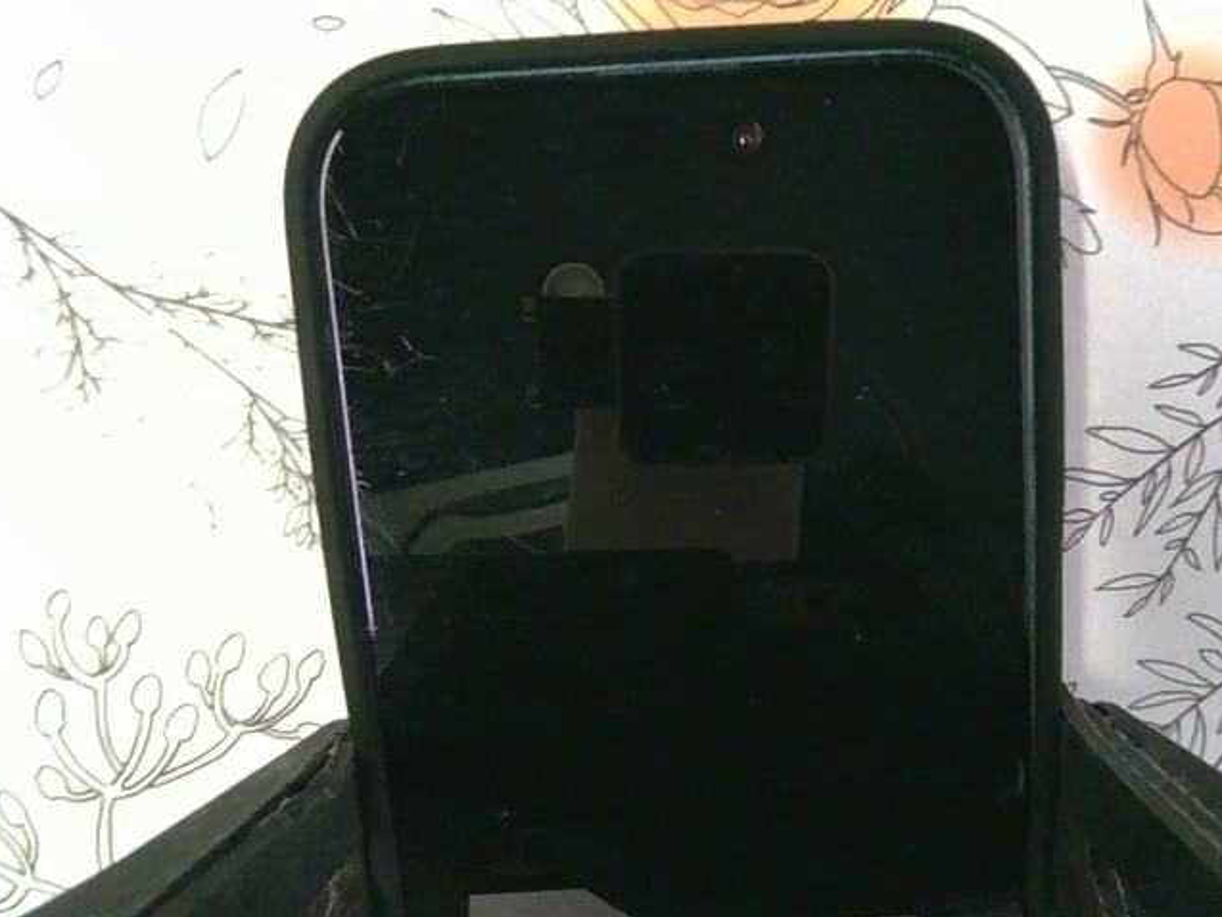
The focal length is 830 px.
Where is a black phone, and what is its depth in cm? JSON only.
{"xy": [693, 480], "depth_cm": 9.0}
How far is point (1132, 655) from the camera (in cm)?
10.1
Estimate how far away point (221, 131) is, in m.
0.087
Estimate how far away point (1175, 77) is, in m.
0.091
